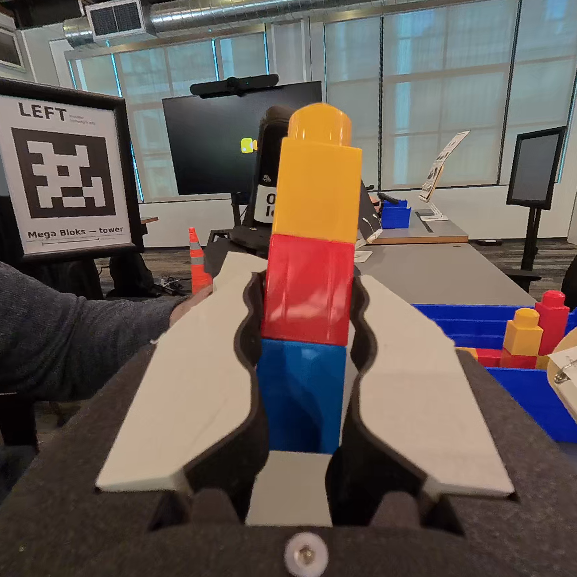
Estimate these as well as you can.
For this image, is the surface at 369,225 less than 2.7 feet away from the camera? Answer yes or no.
no

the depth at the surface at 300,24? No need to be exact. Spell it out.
fifteen feet

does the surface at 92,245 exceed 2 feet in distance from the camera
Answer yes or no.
yes

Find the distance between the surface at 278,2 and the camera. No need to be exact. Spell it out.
thirteen feet

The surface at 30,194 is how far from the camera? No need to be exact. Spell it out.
two feet

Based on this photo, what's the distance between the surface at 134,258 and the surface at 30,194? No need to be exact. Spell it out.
ten feet

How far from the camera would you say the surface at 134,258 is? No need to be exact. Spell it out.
twelve feet

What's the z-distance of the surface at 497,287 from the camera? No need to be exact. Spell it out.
four feet

